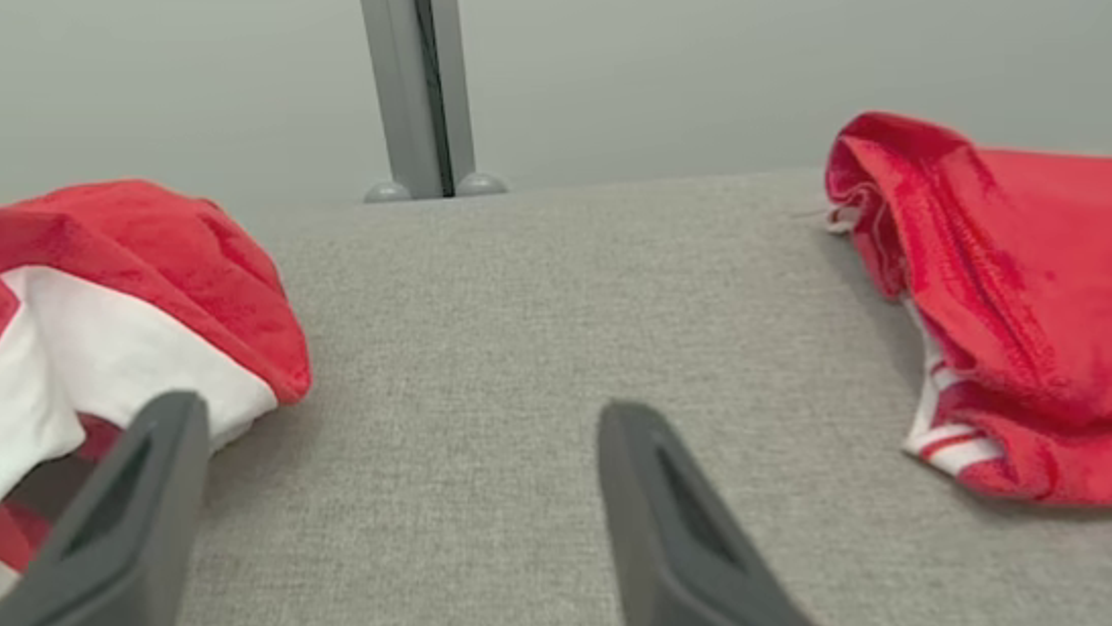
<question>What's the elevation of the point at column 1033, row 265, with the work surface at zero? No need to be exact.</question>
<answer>29mm</answer>
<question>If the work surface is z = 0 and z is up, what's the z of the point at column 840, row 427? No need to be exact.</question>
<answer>0mm</answer>
